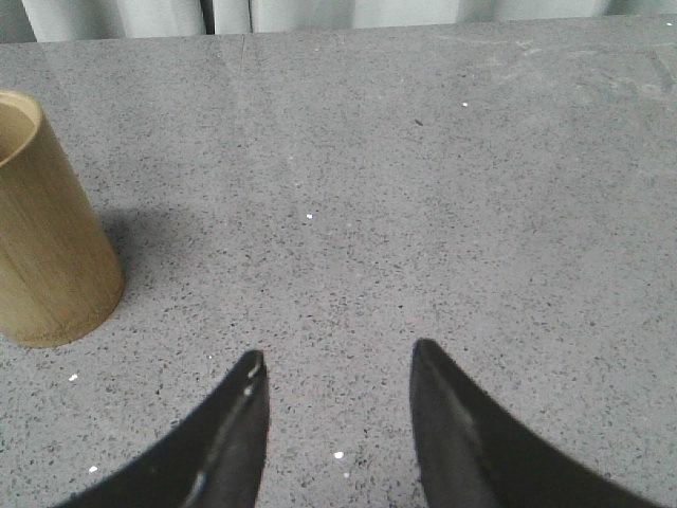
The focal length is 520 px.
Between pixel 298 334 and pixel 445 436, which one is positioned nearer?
pixel 445 436

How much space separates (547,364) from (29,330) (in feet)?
0.986

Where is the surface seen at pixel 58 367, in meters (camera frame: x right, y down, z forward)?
(-0.162, 0.074, 0.308)

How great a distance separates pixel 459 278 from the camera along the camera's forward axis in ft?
1.154

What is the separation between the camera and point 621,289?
344mm

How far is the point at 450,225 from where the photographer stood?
38.6 cm

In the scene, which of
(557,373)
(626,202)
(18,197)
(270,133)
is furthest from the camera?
(270,133)

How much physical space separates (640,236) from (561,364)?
0.133 meters

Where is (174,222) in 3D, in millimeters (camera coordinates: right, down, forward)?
(-120, -14, 390)

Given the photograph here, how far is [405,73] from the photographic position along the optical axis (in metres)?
0.533

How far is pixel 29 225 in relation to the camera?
0.257 metres

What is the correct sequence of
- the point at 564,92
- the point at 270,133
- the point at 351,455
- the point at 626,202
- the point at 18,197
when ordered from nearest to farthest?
the point at 18,197 < the point at 351,455 < the point at 626,202 < the point at 270,133 < the point at 564,92

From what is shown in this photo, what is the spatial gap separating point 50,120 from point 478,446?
1.690 feet

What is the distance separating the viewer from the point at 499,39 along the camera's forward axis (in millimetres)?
577

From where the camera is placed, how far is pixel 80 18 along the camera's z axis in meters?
0.587

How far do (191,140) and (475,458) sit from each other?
0.432m

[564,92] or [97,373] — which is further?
[564,92]

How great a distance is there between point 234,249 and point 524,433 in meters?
0.312

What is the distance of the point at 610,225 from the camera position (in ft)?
1.259

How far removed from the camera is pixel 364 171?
42.8 centimetres

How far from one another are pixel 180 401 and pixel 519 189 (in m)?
0.291

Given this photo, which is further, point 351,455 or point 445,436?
point 351,455

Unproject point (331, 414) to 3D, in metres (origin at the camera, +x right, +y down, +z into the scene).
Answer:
(-0.002, 0.095, 0.288)
